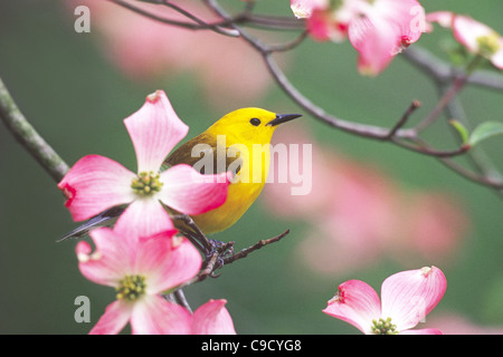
Going straight from the dogwood blossom petal at column 154, row 132 to the pink dogwood flower at column 148, row 182 covers 2.3 cm.
The pink dogwood flower at column 148, row 182 is roughly 6.7 cm across.
The real-world width of the dogwood blossom petal at column 154, row 132 is close to 2.6 cm.
